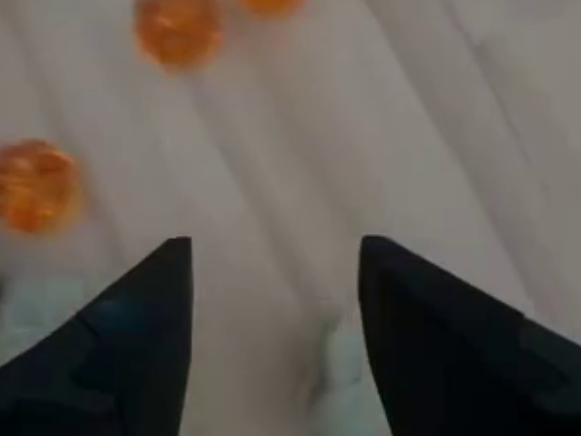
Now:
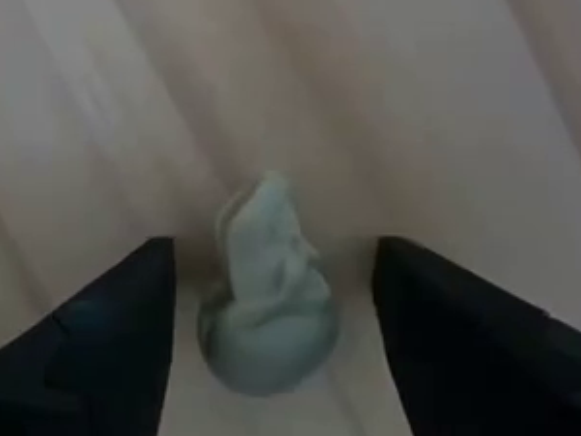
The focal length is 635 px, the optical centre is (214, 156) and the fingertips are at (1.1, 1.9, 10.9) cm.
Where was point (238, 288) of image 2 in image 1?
[335, 385]
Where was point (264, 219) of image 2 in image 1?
[347, 343]
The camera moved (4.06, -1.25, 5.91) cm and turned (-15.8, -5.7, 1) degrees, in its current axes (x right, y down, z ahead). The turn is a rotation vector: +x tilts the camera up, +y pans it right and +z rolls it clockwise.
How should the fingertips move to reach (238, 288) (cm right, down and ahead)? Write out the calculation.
Same point in image 1: (335, 385)
Lens distortion: small
Without the rotation = (335, 385) rotated by (15.8, 5.7, -1) degrees = (396, 201)
Parallax in x = 396 - 238 = 158 px
Pixels from centre = 396 - 214 = 182 px
Depth = (focal length · move right - pixels from centre · move ahead) / parallax = (635 · 4.06 - 182 · 5.91) / 158 = (2578.1 - 1075.62) / 158 = 1502.48 / 158 = 9.5 cm
Right of the camera = (x - centre x) · depth / focal length = (238 - 214) · 9.5 / 635 = 0.4 cm
Down from the camera = (y - centre y) · depth / focal length = (288 - 156) · 9.5 / 635 = 2.0 cm
From the fingertips = (right, down, depth) - fingertips = (0.4, 2.0, 9.5) - (1.1, 1.9, 10.9) = (-0.7, 0.1, -1.4) cm
Would the fingertips close on that exact spot? yes
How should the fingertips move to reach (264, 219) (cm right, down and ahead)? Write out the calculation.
Same point in image 1: (347, 343)
Lens distortion: small
Without the rotation = (347, 343) rotated by (15.8, 5.7, -1) degrees = (410, 162)
Parallax in x = 410 - 264 = 146 px
Pixels from centre = 410 - 214 = 196 px
Depth = (focal length · move right - pixels from centre · move ahead) / parallax = (635 · 4.06 - 196 · 5.91) / 146 = (2578.1 - 1158.36) / 146 = 1419.74 / 146 = 9.7 cm
Right of the camera = (x - centre x) · depth / focal length = (264 - 214) · 9.7 / 635 = 0.8 cm
Down from the camera = (y - centre y) · depth / focal length = (219 - 156) · 9.7 / 635 = 1.0 cm
From the fingertips = (right, down, depth) - fingertips = (0.8, 1.0, 9.7) - (1.1, 1.9, 10.9) = (-0.3, -0.9, -1.2) cm
Would the fingertips close on that exact spot? maybe
